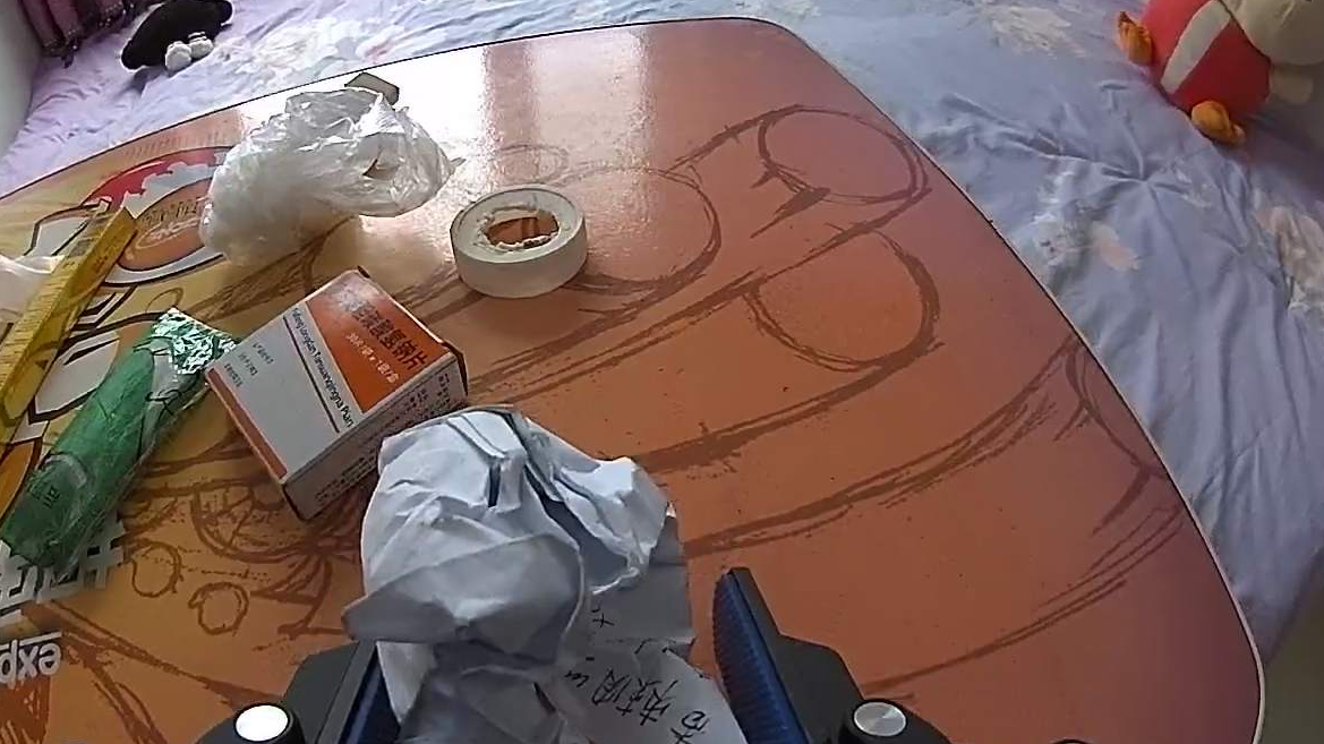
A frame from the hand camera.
Query: Which way does the white tape roll slide in the picture if it's pulled away from the black toy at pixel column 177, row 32, right or left?
Result: right
Query: If the two were slid sideways, each keeping its distance from the camera, until they overlapped in the picture, which of the white tape roll or the black toy would be partly hidden?
Result: the black toy
Query: Which is horizontally closer to the image's left edge, the black toy or the white tape roll?
Result: the black toy
Query: If the screen darkens row by row starting at the top, which of the white tape roll or the black toy goes dark first?
Result: the black toy
Query: Suppose you tipped the photo onto its side so its top edge faced right. Which of the black toy or the white tape roll would sit nearer the right edge?
Result: the black toy
